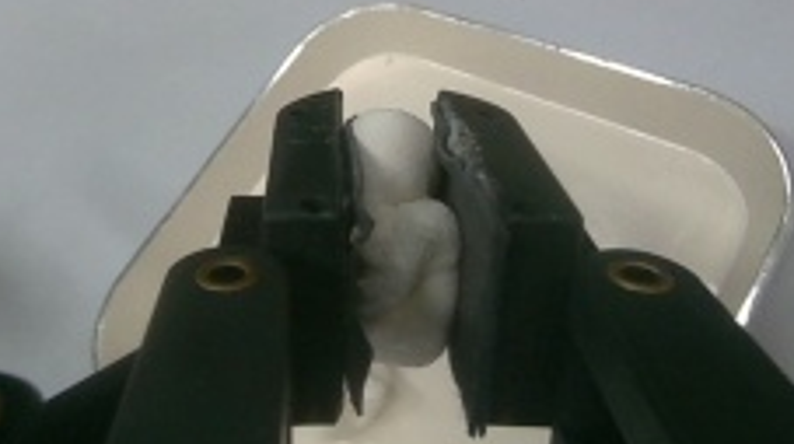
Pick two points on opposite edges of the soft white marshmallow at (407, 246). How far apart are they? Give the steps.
Actual size ~ 3.5 cm
Endpoints: (402, 112), (412, 363)
Size in the image = sqrt((412 - 402)**2 + (363 - 112)**2) = 251 px
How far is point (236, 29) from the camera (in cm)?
30.4
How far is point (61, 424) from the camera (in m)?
0.061
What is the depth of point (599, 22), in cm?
24.0
